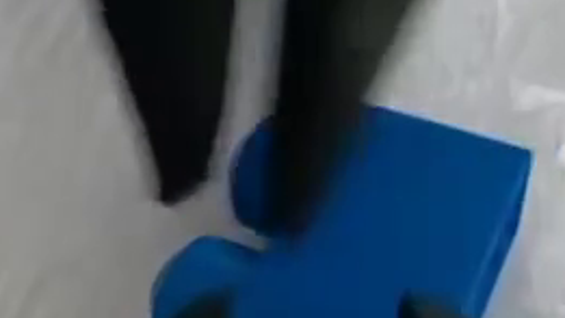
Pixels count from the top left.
the spot at column 531, row 126 or the block at column 375, row 288 farther away: The spot at column 531, row 126
far object the spot at column 470, row 256 vs the spot at column 120, row 312: The spot at column 120, row 312
the spot at column 555, row 133 depth estimate: 17 centimetres
the block at column 375, row 288–the spot at column 531, row 126 distance: 8 centimetres
distance from the spot at column 120, row 312 to the spot at column 61, row 171: 5 centimetres
real distance the spot at column 555, row 133 to the spot at column 470, row 256: 7 centimetres
the spot at column 61, row 171 depth value: 20 centimetres
